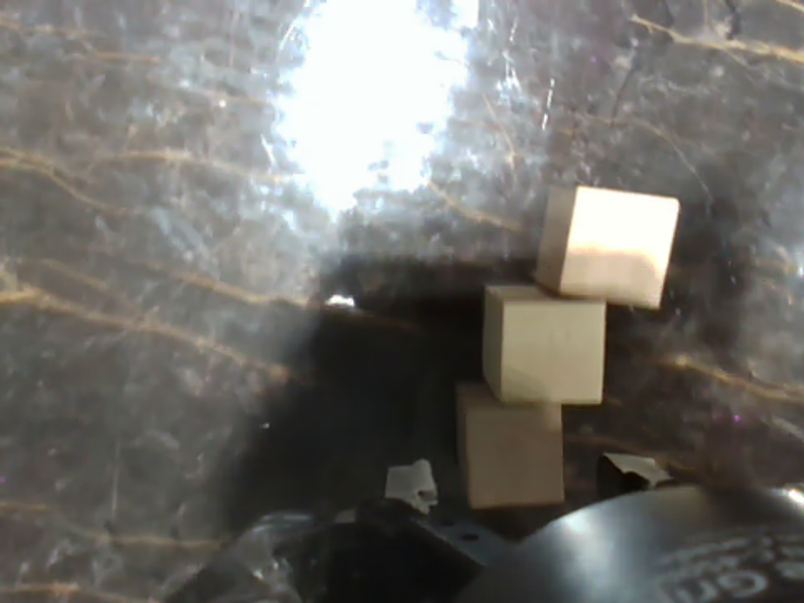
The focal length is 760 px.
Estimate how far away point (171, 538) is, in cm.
25.3
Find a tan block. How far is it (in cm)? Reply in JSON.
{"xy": [510, 434], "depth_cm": 22.1}
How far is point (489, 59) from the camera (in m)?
0.234
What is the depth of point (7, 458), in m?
0.247
